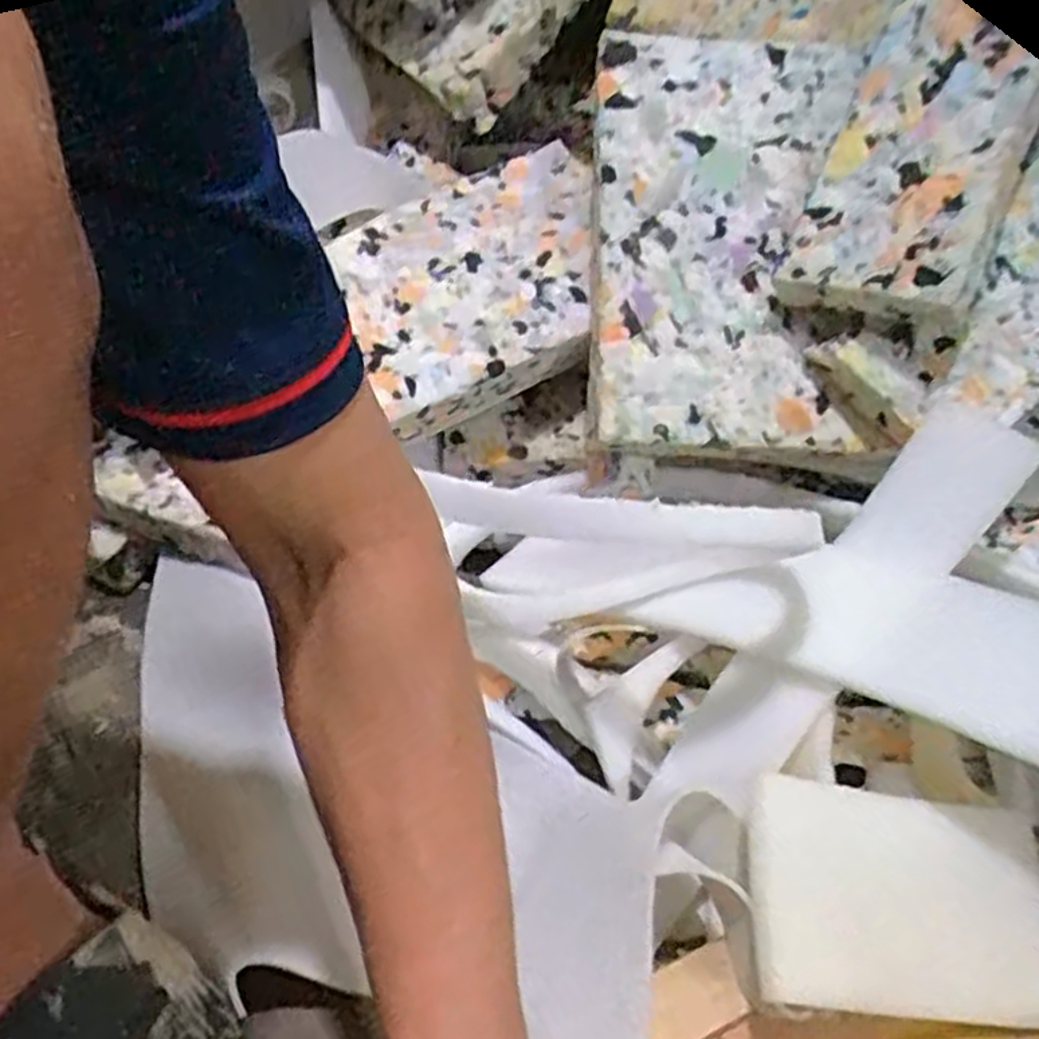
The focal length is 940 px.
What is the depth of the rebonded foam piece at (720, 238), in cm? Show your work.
Edges: (731, 40), (725, 448)
Real size ≈ 27.1 cm
Apparent size = √((731 - 725)² + (448 - 40)²) = 408 px
Distance = focal length × real size / apparent size = 940 × 27.1 / 408 = 62.4 cm
